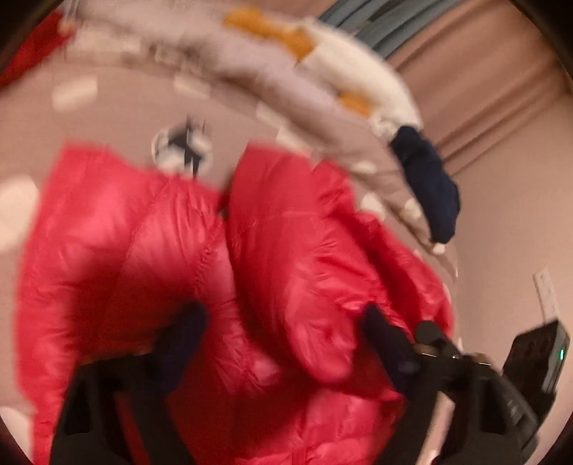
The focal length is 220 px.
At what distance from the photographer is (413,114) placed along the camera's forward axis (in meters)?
0.508

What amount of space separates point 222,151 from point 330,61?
390 millimetres

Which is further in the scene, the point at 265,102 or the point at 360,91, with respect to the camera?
the point at 360,91

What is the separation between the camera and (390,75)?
0.416 m

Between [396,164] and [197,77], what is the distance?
40.6 centimetres

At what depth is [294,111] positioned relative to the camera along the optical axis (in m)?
0.298

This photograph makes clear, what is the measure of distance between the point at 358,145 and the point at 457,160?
50.64 inches

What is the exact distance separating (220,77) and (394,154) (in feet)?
1.311

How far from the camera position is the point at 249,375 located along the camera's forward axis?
9.7 centimetres

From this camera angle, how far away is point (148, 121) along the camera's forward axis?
0.586 feet

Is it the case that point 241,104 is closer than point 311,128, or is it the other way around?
point 241,104

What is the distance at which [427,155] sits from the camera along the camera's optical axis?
0.404 metres

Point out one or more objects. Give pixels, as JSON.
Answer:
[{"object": "jacket", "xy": [150, 243]}]

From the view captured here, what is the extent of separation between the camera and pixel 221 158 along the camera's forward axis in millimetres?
222

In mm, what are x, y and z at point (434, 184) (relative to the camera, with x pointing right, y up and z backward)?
(362, 150, -436)

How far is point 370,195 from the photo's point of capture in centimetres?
40.5

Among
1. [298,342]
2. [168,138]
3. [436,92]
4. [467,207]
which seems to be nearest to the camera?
[298,342]

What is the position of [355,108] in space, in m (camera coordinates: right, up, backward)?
(0.165, 0.326, -0.433)
